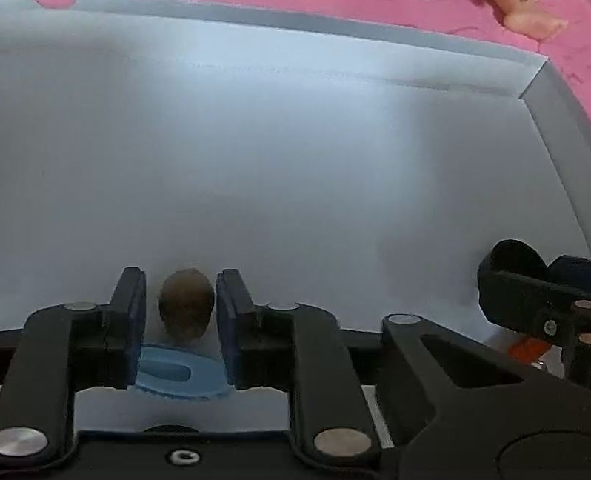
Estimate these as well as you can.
What's the z-distance of the spot at column 100, row 17 from the camera in centimeters? Roughly is fine.
=> 22 cm
What's the z-distance of the spot at column 7, row 115 from the camera in centimeters? Roughly is fine.
=> 20 cm
What's the z-distance of the spot at column 228, row 152 from the camera in centimeters? Roughly is fine.
=> 22 cm
What's the z-distance of the spot at column 271, row 12 from the camera in centimeters? Roughly is fine.
=> 24 cm
